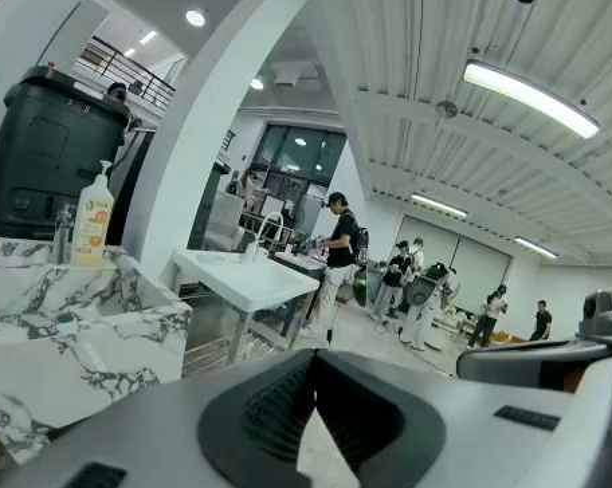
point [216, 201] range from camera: 7 ft
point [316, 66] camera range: 13 ft
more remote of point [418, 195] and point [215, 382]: Point [418, 195]
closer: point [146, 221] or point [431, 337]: Point [146, 221]
